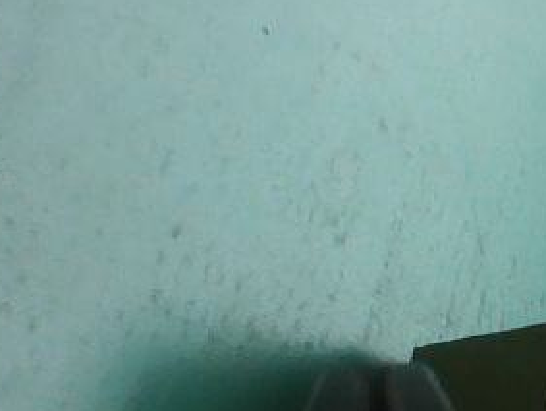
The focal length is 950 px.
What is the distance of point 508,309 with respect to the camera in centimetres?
42.5

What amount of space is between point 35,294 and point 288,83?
0.126 meters

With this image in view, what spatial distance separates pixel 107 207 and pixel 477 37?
0.222m

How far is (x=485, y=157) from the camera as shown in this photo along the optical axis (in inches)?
16.88

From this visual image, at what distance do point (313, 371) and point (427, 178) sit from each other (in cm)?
10.5

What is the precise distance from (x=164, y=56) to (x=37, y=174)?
0.203 feet

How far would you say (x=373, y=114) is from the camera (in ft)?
1.246

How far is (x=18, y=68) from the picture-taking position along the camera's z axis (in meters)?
0.278

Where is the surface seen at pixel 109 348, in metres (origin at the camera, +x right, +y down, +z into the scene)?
(-0.047, 0.042, 0.285)

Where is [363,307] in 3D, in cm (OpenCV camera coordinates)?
(3.4, 3.9, 36.0)

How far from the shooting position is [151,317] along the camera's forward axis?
0.972 feet

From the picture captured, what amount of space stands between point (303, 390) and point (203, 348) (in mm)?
46

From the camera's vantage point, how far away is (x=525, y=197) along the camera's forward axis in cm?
44.8

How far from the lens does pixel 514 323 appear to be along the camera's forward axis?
42.6 centimetres

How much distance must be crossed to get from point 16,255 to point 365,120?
0.158m

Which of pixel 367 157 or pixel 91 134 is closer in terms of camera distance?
pixel 91 134

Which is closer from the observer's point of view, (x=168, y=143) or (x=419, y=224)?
(x=168, y=143)

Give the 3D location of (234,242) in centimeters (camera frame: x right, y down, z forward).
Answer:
(-1.3, 1.2, 32.2)

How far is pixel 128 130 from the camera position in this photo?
0.300 m

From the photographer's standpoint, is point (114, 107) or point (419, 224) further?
point (419, 224)

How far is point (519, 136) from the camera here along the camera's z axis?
0.452 m
